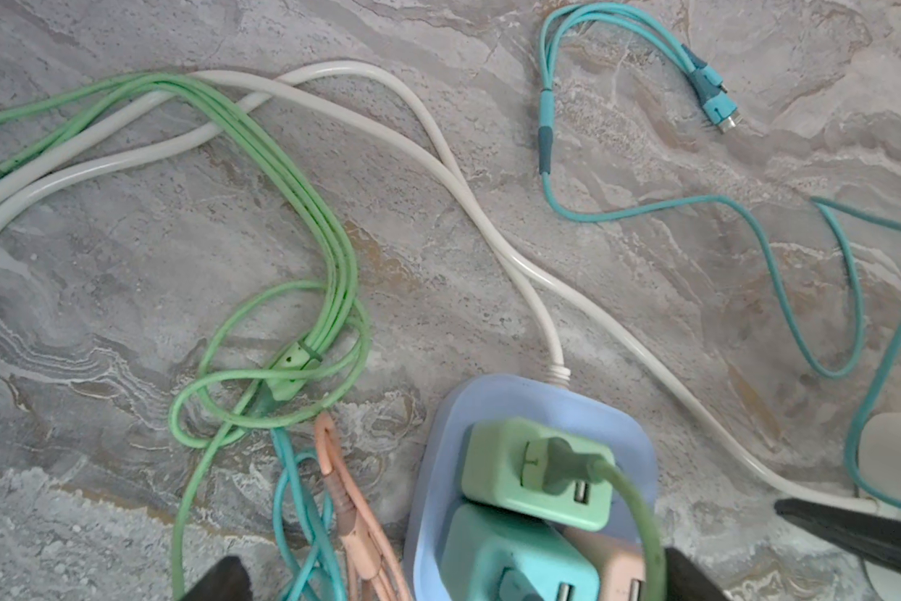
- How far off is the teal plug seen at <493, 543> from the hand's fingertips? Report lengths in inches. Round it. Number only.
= 2
